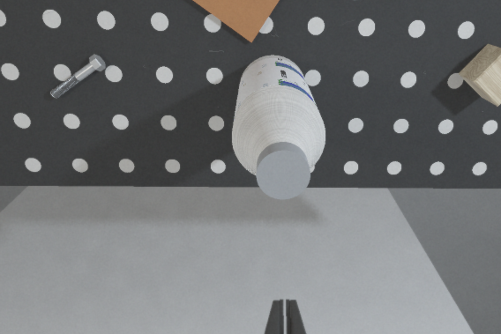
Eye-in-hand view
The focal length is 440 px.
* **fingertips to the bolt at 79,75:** Left: 180 millimetres, up: 17 millimetres and forward: 279 millimetres
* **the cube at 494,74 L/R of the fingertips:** Right
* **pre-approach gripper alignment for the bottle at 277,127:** Left: 3 millimetres and up: 18 millimetres
